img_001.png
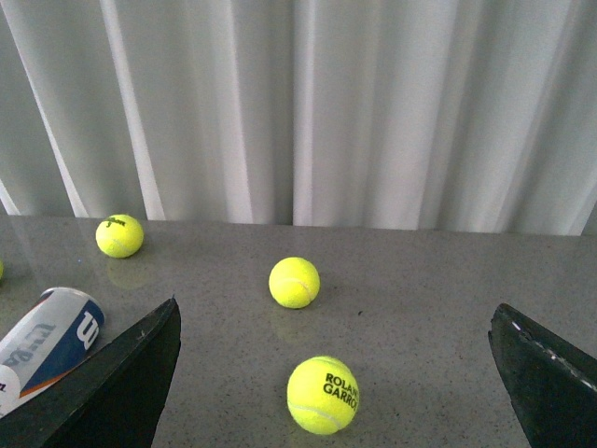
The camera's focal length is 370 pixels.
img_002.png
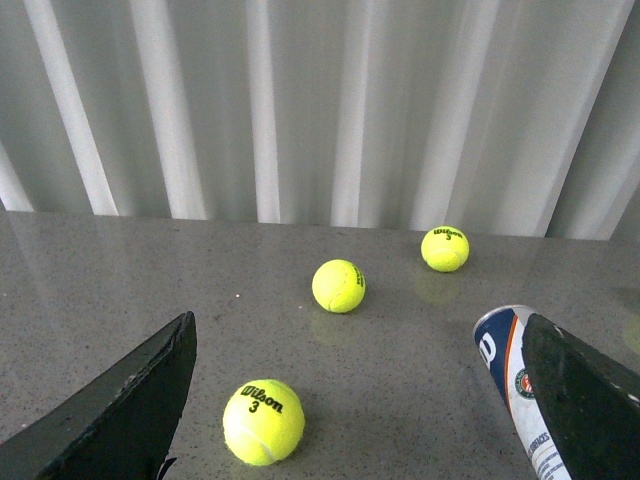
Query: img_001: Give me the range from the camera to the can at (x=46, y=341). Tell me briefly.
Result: Maybe 361mm.
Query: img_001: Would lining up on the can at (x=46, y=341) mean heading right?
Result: no
